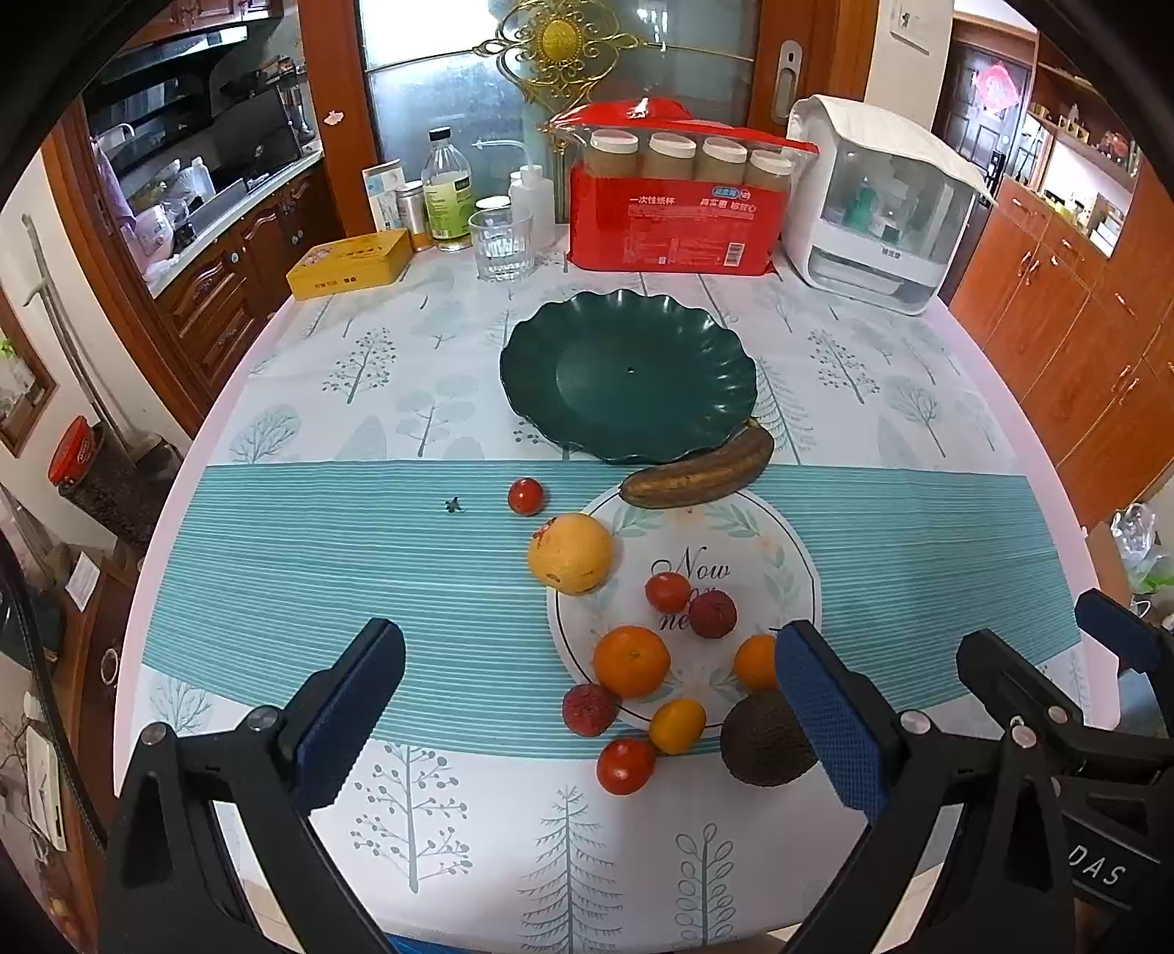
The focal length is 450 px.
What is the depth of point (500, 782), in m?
0.237
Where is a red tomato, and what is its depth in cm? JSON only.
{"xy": [625, 763], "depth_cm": 22.3}
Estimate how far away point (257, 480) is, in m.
0.360
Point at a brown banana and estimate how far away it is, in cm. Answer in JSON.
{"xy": [703, 478], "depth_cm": 32.4}
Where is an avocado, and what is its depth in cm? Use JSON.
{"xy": [764, 743], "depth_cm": 20.5}
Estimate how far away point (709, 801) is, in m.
0.229
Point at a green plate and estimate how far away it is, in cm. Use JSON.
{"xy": [621, 376], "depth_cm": 41.9}
